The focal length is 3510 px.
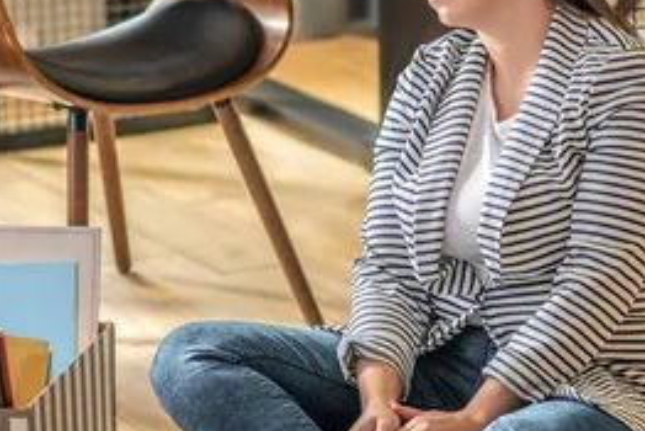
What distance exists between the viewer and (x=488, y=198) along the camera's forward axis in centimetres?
395

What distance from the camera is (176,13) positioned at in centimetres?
533

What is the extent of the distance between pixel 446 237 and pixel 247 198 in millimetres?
2075

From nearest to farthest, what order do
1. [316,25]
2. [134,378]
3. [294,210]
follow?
[134,378] → [294,210] → [316,25]

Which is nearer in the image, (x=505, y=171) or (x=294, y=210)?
(x=505, y=171)

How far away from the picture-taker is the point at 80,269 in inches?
163

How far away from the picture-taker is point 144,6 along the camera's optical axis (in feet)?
22.0

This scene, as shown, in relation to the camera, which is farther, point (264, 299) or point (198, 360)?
point (264, 299)

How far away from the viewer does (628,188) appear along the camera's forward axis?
3877 millimetres

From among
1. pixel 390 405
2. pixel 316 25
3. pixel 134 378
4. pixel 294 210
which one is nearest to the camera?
pixel 390 405

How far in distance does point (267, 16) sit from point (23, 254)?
1166 mm

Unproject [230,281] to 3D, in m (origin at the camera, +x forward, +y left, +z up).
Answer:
(5.44, 0.14, -0.10)

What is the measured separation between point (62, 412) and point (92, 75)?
1082mm

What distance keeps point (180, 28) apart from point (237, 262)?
49 cm

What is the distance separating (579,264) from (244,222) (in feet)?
6.76

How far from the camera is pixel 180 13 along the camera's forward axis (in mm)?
5324

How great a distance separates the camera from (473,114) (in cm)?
406

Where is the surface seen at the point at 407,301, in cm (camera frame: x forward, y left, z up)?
(409, -10, -10)

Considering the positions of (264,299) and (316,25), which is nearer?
(264,299)

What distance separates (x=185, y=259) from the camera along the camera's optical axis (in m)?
5.60

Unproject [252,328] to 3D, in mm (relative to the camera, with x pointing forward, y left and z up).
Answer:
(4154, 83, -134)

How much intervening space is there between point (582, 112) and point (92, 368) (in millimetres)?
665

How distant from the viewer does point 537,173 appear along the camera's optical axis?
3937 millimetres
